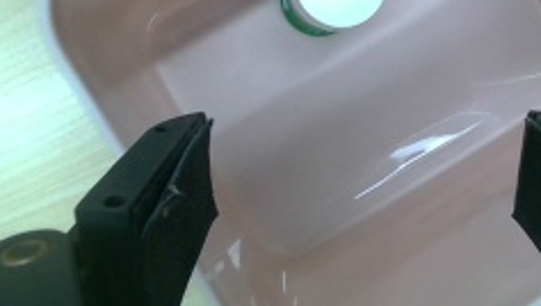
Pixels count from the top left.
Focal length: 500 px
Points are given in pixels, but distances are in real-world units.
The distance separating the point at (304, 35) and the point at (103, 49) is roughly 120 millimetres.
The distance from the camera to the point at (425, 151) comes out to 268 millimetres.
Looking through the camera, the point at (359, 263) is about 236 millimetres away.
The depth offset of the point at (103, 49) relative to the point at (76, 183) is -95 millimetres.
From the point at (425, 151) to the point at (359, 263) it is 76 millimetres.
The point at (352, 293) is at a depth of 212 millimetres.
